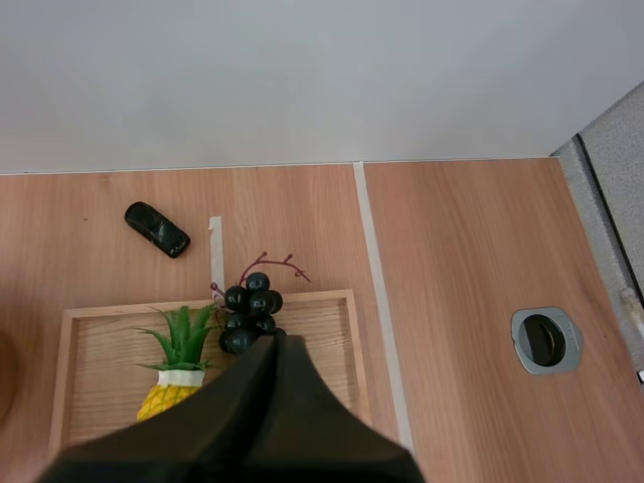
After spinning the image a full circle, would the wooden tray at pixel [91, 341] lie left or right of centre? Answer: Left
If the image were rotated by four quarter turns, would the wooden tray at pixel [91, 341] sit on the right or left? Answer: Left
